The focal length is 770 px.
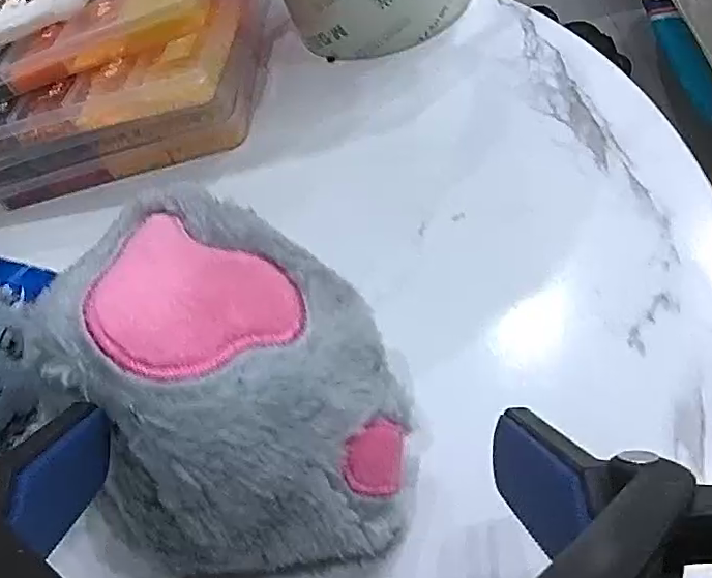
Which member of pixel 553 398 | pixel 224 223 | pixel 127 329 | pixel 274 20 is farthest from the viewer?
pixel 274 20

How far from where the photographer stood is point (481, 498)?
0.19 meters

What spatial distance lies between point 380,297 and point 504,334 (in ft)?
0.14

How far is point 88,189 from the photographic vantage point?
1.069ft

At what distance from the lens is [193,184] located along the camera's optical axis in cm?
30.4

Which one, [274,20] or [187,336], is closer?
[187,336]

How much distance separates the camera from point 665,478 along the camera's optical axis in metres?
0.09

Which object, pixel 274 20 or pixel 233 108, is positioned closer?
pixel 233 108

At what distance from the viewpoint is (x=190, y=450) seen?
14.7 centimetres

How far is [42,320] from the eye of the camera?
165mm

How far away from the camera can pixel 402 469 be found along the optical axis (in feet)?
0.59

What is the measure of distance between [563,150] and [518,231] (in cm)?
3.7

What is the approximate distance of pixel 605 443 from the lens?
18.6 centimetres

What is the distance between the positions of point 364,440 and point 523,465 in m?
0.05

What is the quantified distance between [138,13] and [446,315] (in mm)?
172

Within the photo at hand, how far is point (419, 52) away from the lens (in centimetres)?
31.3

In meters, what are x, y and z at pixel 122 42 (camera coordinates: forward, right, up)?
(0.290, -0.093, 0.099)

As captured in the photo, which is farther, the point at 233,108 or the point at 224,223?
the point at 233,108

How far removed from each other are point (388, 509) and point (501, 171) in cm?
12.8

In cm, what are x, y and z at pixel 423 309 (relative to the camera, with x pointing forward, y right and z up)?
(23.1, 2.0, -0.6)

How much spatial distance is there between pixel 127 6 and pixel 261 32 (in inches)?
2.68

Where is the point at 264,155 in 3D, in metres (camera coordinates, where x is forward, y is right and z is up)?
(0.302, -0.036, 0.053)

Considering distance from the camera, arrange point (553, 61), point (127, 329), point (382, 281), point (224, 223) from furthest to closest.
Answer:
point (553, 61) → point (382, 281) → point (224, 223) → point (127, 329)
